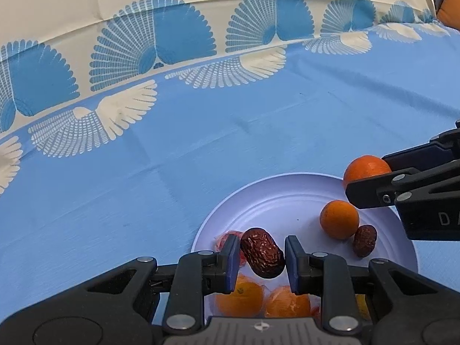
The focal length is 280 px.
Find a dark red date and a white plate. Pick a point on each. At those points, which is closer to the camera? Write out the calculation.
Dark red date: at (262, 257), depth ~ 14.8 cm
White plate: at (290, 193), depth ~ 29.4 cm
Compare the depths: 14.8 < 29.4
Closer: dark red date
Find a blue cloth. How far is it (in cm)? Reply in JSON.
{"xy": [235, 134], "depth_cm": 39.4}
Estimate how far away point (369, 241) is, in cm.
23.8
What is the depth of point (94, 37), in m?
0.41
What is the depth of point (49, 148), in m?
0.39
